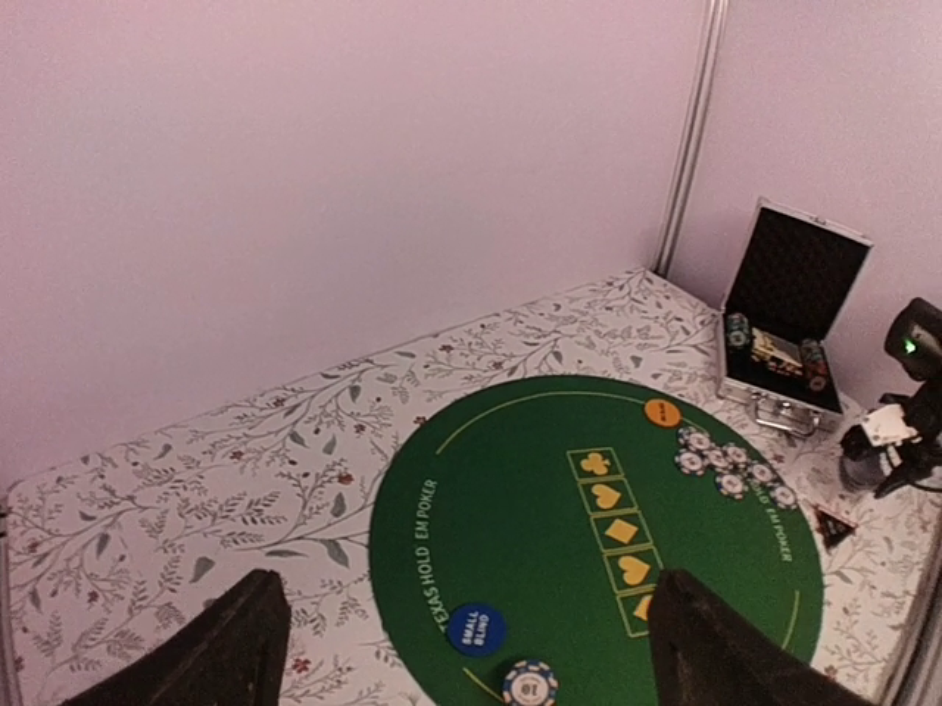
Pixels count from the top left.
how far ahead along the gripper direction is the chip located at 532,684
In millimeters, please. 113
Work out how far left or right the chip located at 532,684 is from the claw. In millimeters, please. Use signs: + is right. 48
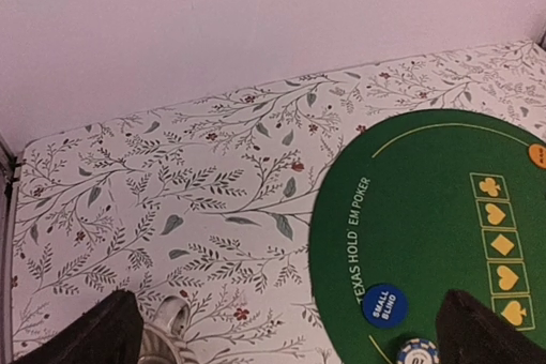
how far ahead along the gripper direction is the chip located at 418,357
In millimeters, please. 101
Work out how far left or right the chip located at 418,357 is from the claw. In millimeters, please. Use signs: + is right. 121
